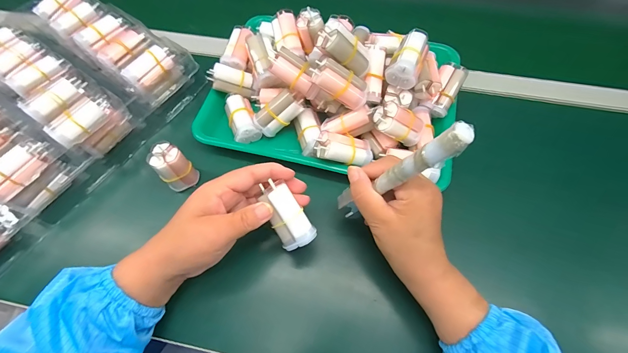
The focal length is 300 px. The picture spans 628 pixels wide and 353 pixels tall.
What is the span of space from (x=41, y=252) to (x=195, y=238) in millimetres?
256

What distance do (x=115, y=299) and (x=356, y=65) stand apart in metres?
0.333

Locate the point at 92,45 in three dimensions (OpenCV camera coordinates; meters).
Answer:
(-0.313, -0.186, 0.431)

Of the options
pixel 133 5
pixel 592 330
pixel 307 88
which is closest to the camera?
pixel 307 88

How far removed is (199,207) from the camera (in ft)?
0.857

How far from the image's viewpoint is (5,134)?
0.365 m

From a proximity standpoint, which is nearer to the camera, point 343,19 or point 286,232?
point 286,232

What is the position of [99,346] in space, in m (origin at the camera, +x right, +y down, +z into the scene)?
(-0.183, 0.145, 0.260)

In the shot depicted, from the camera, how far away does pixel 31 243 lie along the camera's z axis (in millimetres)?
365

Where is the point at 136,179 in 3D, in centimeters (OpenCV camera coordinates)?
(-24.6, 0.4, 42.2)

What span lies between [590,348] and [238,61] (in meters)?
1.229

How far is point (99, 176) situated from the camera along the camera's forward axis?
40.2cm

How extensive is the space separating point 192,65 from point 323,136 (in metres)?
0.229

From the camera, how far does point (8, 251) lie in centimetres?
35.8

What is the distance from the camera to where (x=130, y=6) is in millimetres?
1483

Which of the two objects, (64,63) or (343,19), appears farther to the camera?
(64,63)

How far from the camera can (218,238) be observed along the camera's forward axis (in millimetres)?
260

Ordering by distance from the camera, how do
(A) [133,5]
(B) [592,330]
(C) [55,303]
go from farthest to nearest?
(A) [133,5], (B) [592,330], (C) [55,303]

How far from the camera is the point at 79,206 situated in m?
0.384

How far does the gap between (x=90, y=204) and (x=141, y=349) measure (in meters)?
0.208

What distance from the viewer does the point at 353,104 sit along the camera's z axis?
1.147 feet

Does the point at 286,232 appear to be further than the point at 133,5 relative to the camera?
No

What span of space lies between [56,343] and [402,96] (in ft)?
1.343
